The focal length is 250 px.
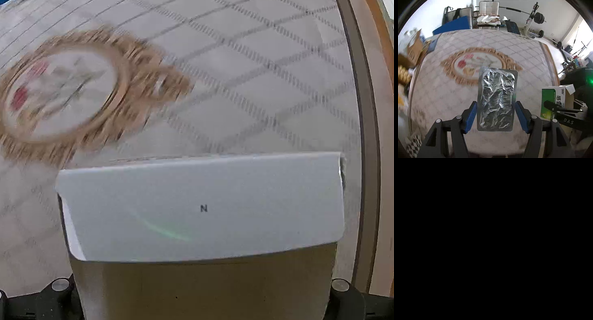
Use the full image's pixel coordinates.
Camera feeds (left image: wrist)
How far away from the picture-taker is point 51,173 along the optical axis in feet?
0.852

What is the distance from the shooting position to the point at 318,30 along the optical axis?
24.9cm

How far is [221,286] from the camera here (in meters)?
0.063

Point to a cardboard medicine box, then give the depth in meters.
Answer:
[201,210], 0.058 meters

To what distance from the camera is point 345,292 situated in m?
0.067

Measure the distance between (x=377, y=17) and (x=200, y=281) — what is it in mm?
390

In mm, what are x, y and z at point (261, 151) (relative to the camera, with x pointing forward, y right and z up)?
(226, 59, 8)

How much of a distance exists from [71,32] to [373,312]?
441 mm

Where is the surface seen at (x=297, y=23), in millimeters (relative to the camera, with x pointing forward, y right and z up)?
(256, 122, 167)

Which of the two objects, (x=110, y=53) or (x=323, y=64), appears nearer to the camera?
(x=323, y=64)

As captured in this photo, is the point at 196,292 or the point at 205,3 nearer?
the point at 196,292

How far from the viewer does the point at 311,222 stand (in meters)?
0.058

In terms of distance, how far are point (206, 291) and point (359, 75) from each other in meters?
0.277

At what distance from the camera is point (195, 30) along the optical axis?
27.4 centimetres

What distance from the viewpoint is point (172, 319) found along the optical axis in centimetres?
6.3

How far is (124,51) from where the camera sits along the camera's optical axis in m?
0.284

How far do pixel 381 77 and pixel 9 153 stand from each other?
489mm

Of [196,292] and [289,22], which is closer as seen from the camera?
[196,292]
